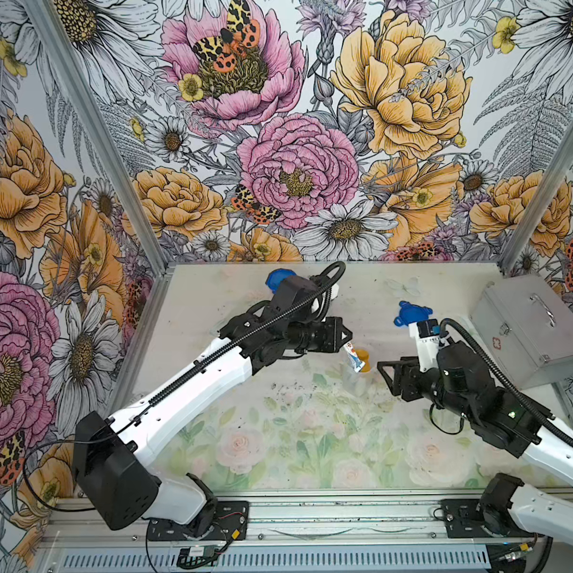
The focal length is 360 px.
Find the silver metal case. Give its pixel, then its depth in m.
(527, 315), 0.935 m
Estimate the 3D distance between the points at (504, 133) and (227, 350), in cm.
89.9
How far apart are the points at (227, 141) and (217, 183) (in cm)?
13.5
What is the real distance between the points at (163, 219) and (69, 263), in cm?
36.6
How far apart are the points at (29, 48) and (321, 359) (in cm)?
92.3
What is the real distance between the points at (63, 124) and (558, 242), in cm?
127.6
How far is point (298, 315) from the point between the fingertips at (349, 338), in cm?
19.4
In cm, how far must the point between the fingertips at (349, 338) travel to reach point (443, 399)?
22.2
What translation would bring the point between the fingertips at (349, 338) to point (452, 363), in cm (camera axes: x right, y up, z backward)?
13.9, -1.5, 20.2
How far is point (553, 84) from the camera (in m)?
0.85
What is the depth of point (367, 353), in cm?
87.5
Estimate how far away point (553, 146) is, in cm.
96.1
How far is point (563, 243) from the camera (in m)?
0.99
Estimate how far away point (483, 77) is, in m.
0.84
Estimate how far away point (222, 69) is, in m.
0.82
